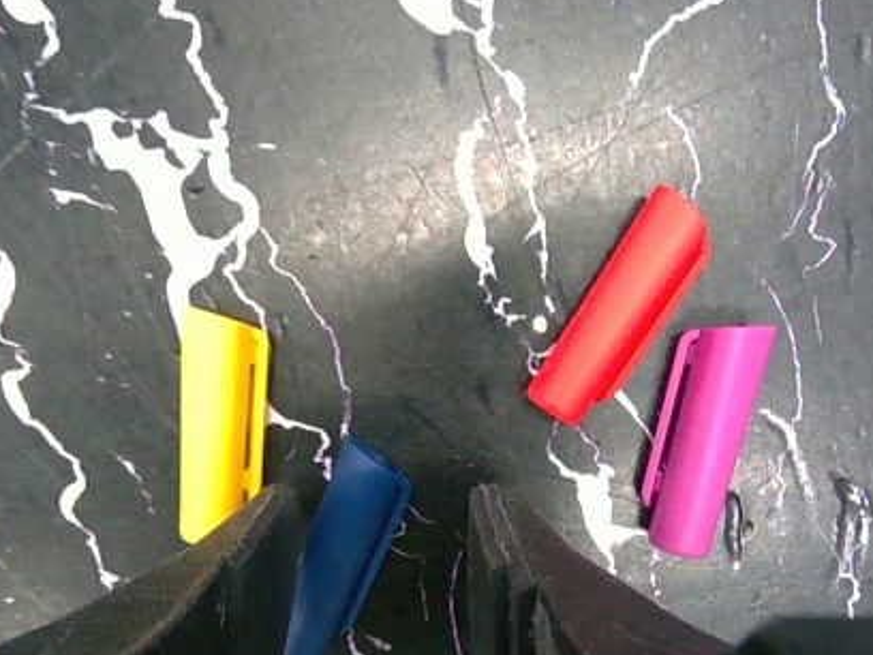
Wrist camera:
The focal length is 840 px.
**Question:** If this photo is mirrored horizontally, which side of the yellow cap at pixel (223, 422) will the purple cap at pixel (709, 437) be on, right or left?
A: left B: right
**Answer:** A

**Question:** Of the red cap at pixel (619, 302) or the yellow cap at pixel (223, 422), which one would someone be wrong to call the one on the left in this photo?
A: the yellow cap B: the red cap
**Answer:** B

